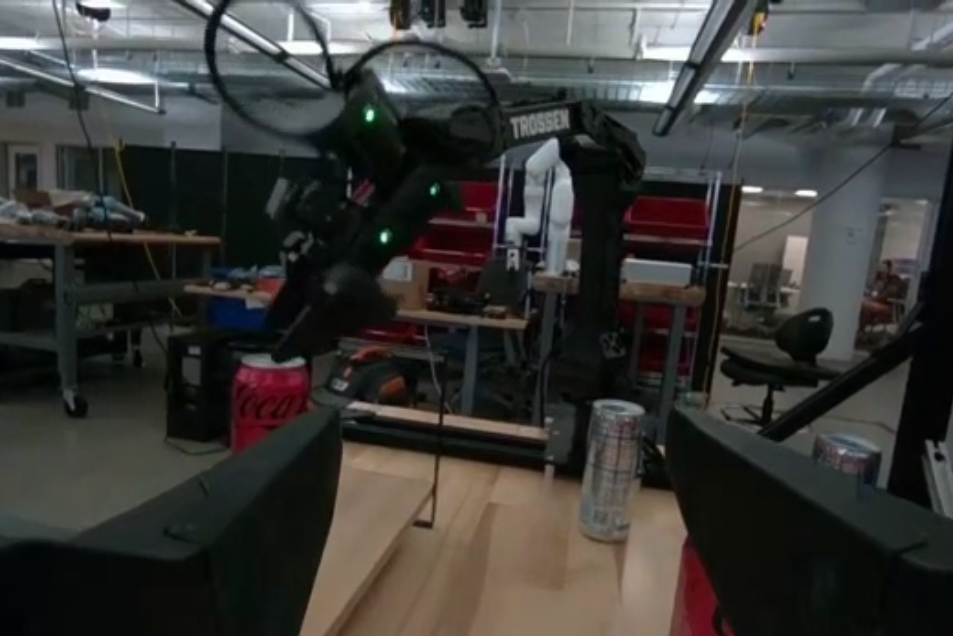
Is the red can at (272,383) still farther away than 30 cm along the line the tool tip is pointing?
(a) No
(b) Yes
b

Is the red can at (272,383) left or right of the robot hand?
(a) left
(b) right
a

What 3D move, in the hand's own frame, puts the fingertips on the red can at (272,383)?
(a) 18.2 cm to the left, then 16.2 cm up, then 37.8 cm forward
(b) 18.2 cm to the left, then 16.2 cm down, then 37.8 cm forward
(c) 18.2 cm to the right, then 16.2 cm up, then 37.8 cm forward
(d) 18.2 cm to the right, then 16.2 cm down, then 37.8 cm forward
b

